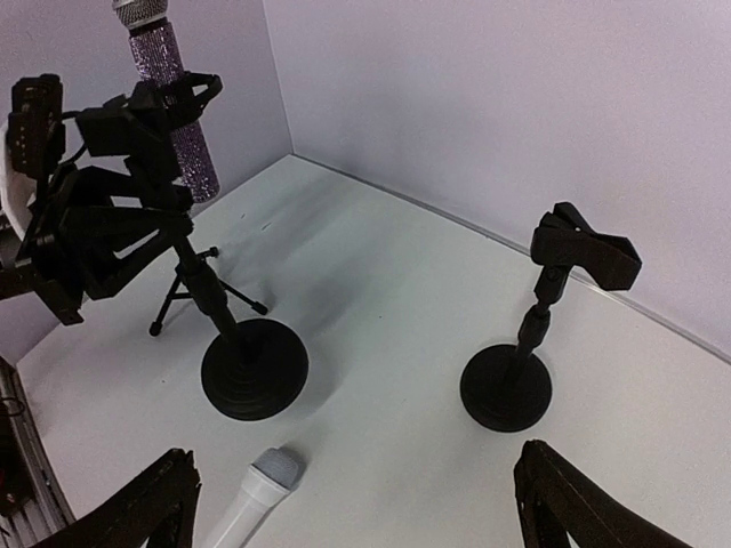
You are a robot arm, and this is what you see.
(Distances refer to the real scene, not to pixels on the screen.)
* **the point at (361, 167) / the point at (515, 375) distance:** 19.7 inches
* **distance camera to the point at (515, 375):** 15.3 inches
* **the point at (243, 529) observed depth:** 12.7 inches
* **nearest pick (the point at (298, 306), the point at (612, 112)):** The point at (612, 112)
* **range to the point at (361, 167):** 29.2 inches
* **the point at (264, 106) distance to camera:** 29.0 inches
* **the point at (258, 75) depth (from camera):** 27.2 inches
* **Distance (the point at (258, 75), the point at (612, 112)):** 24.5 inches
